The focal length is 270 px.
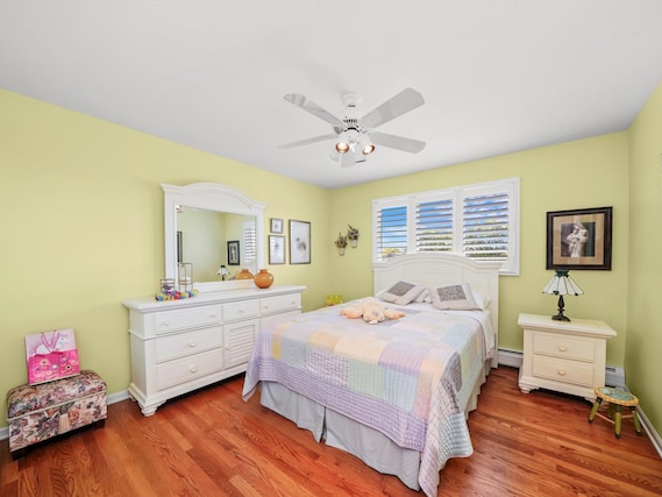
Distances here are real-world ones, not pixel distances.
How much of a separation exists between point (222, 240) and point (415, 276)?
2598 mm

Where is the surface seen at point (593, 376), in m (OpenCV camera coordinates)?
(2.36, 1.14, 2.28)

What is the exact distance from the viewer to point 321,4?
1338 mm

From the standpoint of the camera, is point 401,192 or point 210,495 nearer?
point 210,495

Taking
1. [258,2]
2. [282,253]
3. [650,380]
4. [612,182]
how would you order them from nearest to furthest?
[258,2] → [650,380] → [612,182] → [282,253]

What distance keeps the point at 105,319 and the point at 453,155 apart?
4.04 meters

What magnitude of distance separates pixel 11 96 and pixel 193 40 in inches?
67.6

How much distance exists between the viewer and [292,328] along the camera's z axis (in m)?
2.31

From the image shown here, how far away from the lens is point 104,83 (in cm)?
206

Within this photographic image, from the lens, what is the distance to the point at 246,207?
12.0 feet

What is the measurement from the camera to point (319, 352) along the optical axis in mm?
2032

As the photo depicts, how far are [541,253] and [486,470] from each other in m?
2.39

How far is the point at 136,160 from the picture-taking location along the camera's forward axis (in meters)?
2.81

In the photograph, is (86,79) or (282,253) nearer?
(86,79)

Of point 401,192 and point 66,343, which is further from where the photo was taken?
point 401,192

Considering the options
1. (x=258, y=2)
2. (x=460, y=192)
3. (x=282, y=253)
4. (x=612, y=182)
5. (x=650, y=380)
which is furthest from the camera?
(x=282, y=253)

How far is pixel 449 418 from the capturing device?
154 centimetres

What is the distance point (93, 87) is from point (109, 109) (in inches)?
12.8

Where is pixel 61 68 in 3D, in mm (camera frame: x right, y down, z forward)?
(-1777, -1196, 1915)

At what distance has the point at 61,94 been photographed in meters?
2.22

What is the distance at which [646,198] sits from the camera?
6.85 ft

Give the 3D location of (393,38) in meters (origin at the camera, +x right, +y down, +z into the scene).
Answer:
(0.36, -1.19, 1.52)

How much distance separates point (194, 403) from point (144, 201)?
2.02m
